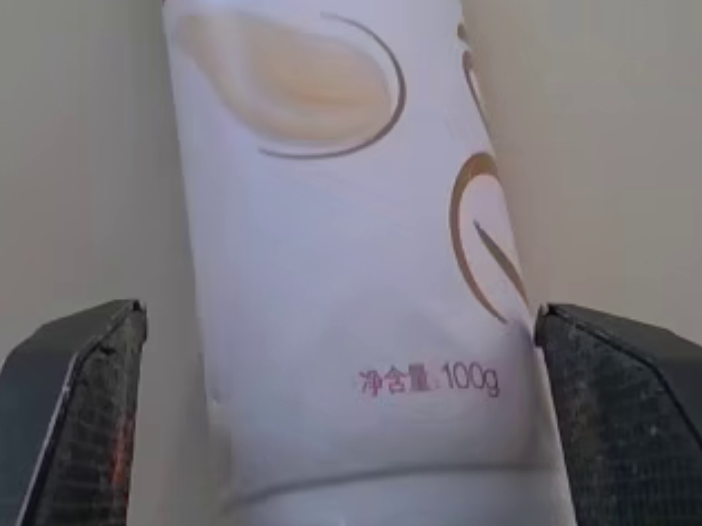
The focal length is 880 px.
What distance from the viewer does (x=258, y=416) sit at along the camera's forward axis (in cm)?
9.6

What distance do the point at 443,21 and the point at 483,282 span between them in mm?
41

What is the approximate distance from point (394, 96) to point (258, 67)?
18 mm

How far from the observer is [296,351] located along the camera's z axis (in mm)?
97

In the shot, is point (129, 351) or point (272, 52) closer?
point (129, 351)

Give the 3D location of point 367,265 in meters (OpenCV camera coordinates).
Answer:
(0.002, 0.000, 0.102)

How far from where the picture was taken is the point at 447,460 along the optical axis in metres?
0.094

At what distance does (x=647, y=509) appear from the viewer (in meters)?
0.077

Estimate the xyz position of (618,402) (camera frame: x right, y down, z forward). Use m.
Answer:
(0.024, 0.013, 0.083)

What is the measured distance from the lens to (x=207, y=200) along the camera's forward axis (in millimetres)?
110

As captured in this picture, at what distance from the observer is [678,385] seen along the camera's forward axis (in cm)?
7.5

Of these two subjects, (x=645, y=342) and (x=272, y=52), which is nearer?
(x=645, y=342)

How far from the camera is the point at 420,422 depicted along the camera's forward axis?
0.094 metres

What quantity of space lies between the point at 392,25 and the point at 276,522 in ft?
0.217

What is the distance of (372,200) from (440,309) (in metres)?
0.016

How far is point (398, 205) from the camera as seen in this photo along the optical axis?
0.106m

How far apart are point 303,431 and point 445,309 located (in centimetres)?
2.1

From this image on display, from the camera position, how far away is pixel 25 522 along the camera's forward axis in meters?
0.059

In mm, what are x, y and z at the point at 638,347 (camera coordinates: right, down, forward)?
(26, 8, 83)
